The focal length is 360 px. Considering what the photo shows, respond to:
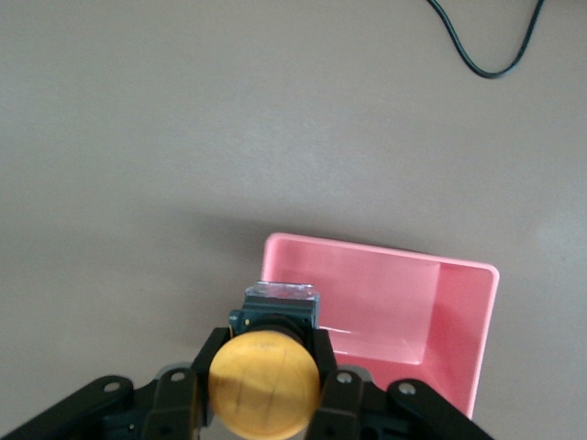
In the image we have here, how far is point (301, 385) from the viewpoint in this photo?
4.62 inches

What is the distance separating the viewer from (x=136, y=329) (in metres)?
0.297

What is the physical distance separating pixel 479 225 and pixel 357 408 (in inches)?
9.23

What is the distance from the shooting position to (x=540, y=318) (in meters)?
0.292

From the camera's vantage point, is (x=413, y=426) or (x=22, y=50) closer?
(x=413, y=426)

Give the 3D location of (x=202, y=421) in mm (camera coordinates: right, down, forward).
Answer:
(-32, 68, 120)

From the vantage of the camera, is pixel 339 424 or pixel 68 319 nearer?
pixel 339 424

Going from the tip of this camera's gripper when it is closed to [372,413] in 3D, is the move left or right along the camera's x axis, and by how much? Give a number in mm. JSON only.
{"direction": "right", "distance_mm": 34}

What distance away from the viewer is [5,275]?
29.5 cm

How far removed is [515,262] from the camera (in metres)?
0.289

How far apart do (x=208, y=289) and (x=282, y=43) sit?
0.678 ft

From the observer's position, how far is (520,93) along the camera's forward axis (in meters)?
0.279

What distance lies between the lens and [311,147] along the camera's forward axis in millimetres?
284

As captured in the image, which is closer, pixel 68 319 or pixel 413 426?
pixel 413 426

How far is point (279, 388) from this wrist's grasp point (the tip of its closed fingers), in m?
0.047

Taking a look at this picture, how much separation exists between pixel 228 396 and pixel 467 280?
0.653 ft

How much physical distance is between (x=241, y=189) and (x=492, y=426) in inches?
11.49

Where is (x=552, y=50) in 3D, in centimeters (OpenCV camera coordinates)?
(20.1, -13.4, 27.6)

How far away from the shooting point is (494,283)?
0.736 ft

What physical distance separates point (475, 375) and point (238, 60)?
0.285 m

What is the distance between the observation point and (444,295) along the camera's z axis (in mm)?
278

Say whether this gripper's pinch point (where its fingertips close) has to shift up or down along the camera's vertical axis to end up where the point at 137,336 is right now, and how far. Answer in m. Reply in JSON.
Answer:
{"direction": "down", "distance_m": 0.038}

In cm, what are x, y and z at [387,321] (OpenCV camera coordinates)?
(7.6, 8.3, 29.3)

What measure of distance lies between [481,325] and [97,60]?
346 millimetres

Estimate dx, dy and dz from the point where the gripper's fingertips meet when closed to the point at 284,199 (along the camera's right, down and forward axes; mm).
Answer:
(2, -78, 124)
